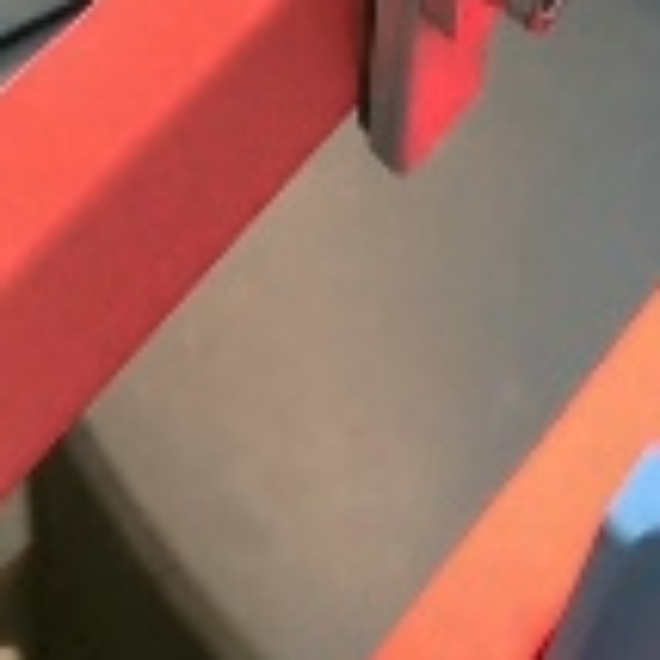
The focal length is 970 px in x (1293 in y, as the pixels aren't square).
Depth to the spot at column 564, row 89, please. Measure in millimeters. Around 455 mm.
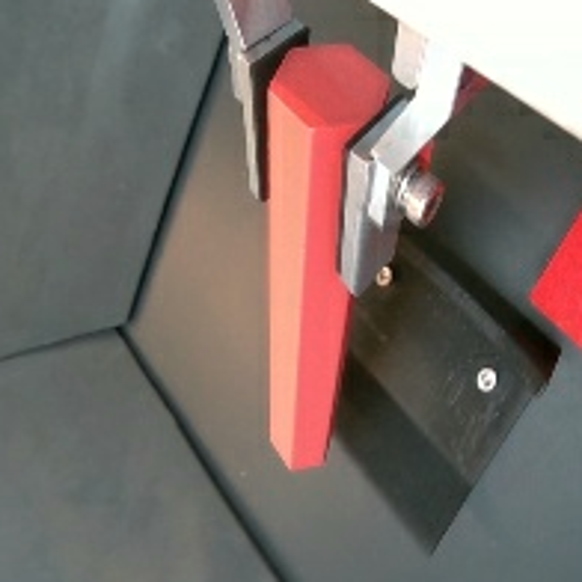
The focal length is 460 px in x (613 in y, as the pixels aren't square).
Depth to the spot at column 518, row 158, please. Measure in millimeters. Around 254 mm.
